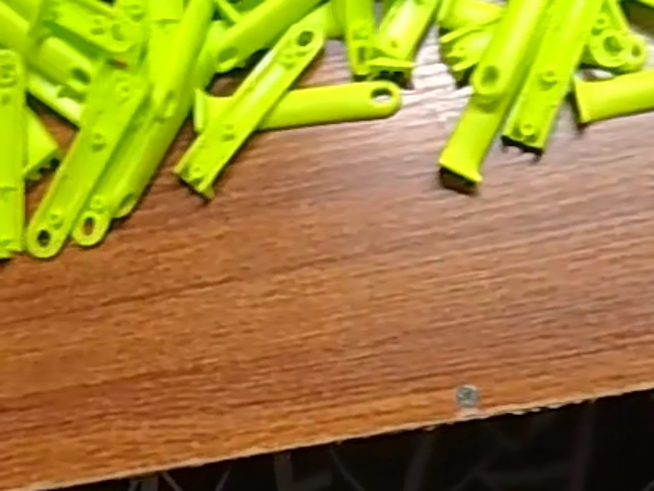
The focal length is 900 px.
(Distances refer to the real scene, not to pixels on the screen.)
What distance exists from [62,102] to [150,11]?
50 millimetres

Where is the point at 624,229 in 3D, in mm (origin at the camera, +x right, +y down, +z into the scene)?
(105, -6, 319)

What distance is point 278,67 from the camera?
0.336 m

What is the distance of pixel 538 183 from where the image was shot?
325mm

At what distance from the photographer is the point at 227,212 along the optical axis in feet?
1.108

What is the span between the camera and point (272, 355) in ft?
1.066

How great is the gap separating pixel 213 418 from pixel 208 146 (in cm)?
9.9

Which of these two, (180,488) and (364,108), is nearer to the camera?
(364,108)

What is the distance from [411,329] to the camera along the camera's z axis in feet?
1.060

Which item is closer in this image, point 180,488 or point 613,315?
point 613,315

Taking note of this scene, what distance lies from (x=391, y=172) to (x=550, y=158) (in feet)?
0.190

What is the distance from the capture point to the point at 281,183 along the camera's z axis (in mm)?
338

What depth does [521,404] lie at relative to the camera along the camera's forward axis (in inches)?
12.37

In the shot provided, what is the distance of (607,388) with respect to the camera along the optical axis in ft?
1.020

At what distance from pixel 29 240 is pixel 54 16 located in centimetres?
8.5

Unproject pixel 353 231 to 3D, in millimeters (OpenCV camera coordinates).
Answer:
(10, -5, 331)

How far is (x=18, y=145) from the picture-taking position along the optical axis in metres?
0.345

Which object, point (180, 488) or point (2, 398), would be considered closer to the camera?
point (2, 398)

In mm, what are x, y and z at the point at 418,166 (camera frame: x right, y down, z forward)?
(34, -29, 332)

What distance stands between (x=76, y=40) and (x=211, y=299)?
0.111 metres

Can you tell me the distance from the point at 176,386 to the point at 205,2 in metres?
0.143
